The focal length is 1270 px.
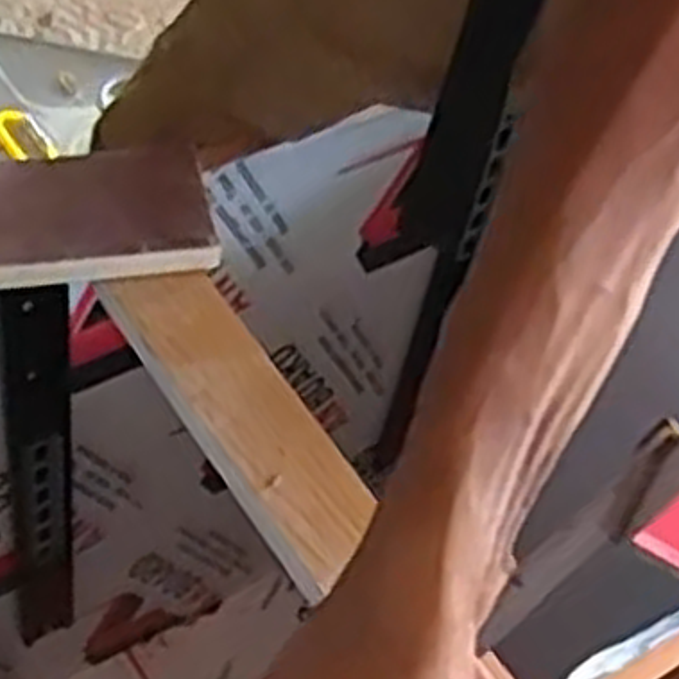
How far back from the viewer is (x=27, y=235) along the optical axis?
65.1cm

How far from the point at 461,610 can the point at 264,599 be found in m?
0.855

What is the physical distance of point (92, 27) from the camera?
5.798 feet

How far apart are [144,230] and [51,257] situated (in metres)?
0.051

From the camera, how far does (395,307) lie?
0.984 meters

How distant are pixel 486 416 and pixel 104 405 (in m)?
0.520

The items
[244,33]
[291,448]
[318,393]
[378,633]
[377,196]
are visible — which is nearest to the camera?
[378,633]

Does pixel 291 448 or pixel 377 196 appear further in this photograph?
pixel 377 196

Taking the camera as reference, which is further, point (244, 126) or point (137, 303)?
point (244, 126)

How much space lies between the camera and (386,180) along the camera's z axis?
33.70 inches

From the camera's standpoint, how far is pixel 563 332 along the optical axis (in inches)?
14.53

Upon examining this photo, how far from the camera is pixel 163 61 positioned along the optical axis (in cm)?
74.1

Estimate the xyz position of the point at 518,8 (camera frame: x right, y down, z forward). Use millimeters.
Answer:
(78, -145, 577)

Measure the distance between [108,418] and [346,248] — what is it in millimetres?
201

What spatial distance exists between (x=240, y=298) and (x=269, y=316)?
0.136ft

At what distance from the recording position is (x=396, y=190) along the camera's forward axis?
2.848 ft

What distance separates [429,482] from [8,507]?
0.557 m

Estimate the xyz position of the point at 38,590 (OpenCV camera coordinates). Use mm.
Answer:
(-235, 196, 972)

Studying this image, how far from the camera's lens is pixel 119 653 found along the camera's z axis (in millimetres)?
1148

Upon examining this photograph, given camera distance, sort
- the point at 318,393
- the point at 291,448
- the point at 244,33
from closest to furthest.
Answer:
the point at 291,448, the point at 244,33, the point at 318,393

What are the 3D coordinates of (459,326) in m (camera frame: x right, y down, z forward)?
(0.035, -0.003, 0.373)

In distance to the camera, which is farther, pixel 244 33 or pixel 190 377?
pixel 244 33

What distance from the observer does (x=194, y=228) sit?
0.670m
